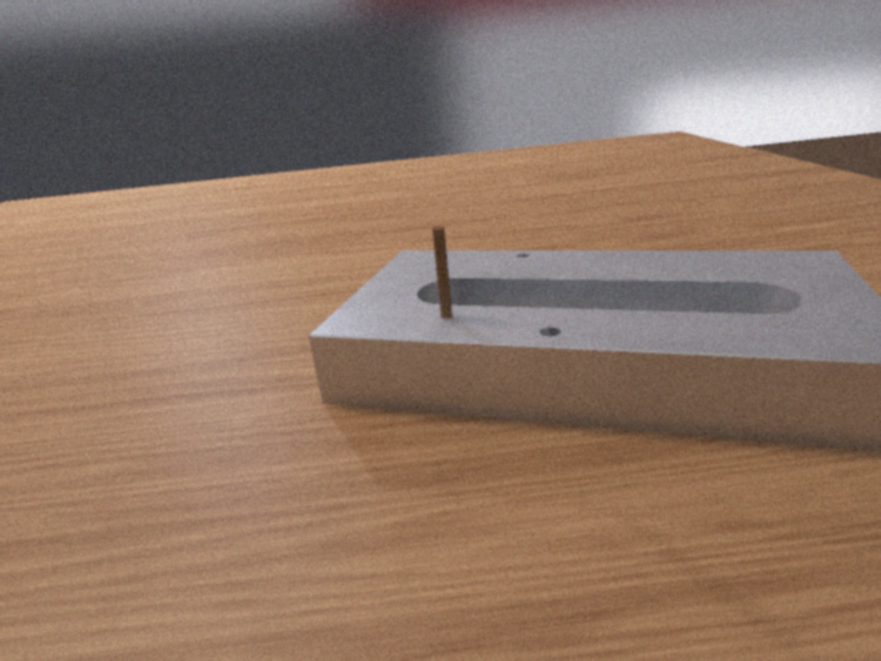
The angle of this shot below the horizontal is 25 degrees.
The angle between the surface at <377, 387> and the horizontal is 90 degrees.
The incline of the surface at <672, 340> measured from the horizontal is 0 degrees.
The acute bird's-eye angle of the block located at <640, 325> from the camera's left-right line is 17 degrees.
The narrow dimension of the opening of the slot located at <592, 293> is 1.3 inches.
